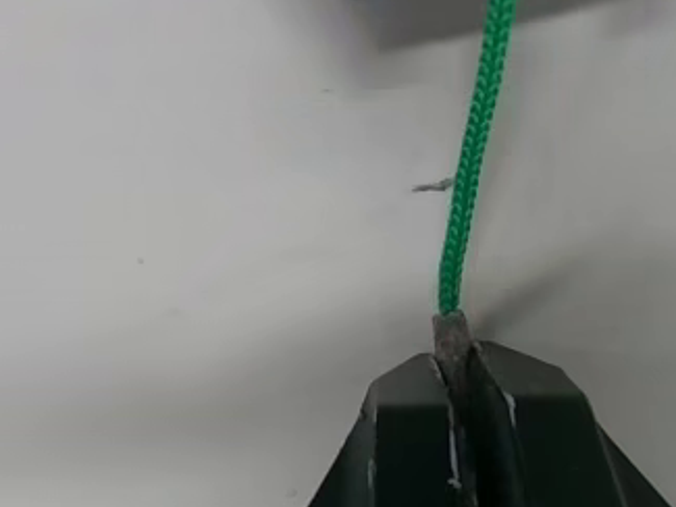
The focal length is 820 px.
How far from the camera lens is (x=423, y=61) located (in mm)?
104

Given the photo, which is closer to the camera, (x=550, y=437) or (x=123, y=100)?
(x=550, y=437)

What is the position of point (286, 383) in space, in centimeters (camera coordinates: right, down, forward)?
(-0.6, 1.6, 10.0)

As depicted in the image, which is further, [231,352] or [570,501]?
[231,352]

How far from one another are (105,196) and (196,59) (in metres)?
0.021

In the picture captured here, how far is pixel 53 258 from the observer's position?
4.16 inches

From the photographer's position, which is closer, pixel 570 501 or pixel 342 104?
pixel 570 501

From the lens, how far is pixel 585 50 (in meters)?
0.102

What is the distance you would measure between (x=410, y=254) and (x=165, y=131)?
0.035m

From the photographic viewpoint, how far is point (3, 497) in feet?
0.334

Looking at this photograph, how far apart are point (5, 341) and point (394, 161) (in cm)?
5.4

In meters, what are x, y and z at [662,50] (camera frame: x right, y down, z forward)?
(0.040, -0.025, 0.101)

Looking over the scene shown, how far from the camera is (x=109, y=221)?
0.106 metres

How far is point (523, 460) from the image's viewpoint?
2.68 inches

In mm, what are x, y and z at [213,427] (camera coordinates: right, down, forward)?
(-15, 21, 100)

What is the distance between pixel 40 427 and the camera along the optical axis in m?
0.103

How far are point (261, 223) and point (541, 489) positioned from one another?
0.170 feet

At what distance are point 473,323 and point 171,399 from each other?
0.126 ft

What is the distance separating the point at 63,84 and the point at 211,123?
0.020 metres

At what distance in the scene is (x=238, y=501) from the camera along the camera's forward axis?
0.324ft

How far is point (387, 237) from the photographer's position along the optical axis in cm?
10.1
